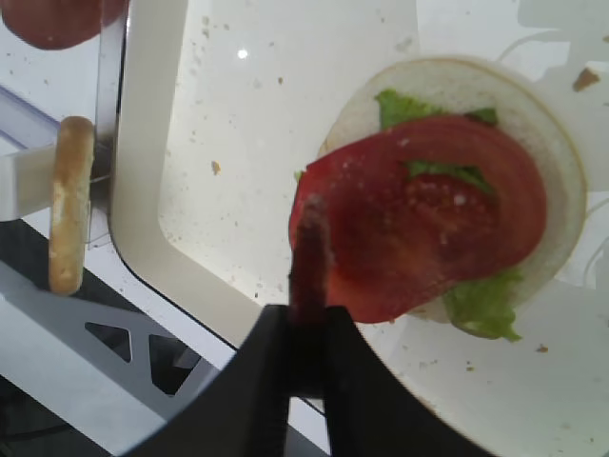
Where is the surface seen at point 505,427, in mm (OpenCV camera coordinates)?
(84, 90, 197)

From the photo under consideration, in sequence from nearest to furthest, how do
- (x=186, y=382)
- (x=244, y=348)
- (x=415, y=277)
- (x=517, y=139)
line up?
(x=244, y=348) < (x=517, y=139) < (x=415, y=277) < (x=186, y=382)

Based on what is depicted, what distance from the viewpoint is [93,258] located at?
30.9cm

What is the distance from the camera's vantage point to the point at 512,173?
13.7 centimetres

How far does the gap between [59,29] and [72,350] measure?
0.921 ft

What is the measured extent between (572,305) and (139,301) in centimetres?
24.5

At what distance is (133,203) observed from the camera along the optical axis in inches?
9.55

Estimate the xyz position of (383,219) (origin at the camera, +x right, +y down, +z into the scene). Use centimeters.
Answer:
(2.6, 0.2, 16.0)

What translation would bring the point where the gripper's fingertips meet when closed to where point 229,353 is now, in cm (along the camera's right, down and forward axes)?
(-4.6, 5.0, 15.6)

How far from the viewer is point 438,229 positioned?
152mm

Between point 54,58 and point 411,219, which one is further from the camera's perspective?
point 54,58

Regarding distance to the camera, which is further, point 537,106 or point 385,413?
point 537,106

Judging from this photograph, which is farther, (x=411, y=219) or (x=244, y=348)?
(x=411, y=219)

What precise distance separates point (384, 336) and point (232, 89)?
0.13m

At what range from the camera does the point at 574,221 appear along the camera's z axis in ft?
0.48

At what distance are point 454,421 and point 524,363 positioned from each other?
0.05m

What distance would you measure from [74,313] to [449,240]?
343 millimetres

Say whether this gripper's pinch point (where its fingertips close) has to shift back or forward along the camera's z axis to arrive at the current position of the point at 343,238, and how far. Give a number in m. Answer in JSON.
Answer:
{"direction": "forward", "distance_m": 0.050}

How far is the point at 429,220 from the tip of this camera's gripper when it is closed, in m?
0.06

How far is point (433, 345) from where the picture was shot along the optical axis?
0.20 m

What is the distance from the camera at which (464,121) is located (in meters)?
0.14

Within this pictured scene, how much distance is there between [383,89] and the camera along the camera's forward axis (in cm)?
15.8

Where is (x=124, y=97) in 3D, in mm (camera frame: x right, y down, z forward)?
(-80, -51, 205)

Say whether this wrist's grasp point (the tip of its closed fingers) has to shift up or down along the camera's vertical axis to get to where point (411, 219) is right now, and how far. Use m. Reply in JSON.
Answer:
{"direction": "up", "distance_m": 0.031}

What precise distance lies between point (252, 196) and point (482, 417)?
140 mm

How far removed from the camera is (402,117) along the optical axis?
0.502ft

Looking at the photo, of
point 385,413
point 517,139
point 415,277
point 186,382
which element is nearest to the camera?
point 385,413
